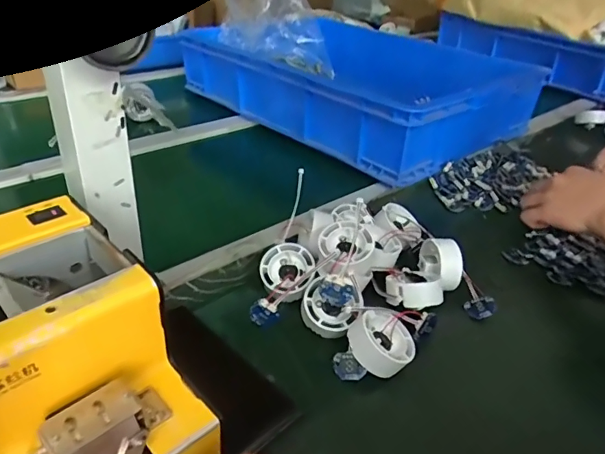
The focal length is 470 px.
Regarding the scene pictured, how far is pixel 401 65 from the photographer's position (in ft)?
3.271

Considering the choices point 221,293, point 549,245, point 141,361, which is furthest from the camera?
point 549,245

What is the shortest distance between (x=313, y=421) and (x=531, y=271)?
333 millimetres

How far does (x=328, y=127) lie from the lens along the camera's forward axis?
73.8 centimetres

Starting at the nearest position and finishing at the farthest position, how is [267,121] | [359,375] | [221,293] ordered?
[359,375], [221,293], [267,121]

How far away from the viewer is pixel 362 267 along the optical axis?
469mm

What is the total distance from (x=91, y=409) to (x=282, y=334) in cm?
21.5

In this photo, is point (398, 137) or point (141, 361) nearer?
point (141, 361)

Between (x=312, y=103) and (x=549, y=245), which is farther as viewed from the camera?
(x=312, y=103)

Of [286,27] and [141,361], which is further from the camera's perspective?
[286,27]

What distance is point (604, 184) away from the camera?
19.21 inches

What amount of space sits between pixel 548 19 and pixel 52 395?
53.09 inches

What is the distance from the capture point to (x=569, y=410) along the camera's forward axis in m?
0.421

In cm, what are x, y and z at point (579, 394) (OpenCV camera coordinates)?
(25.4, 15.4, 43.5)

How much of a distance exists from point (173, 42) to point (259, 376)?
79.4cm

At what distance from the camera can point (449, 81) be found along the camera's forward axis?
942 mm

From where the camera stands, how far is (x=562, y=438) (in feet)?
1.320

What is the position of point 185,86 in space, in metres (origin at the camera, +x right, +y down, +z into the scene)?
(-0.248, -0.297, 1.005)

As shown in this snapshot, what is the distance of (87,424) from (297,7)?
3.099ft

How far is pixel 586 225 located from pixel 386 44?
2.056ft

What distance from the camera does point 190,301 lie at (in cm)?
45.5

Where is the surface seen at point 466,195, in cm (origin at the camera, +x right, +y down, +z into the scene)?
(23.2, -4.4, 67.1)

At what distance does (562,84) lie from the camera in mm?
1171
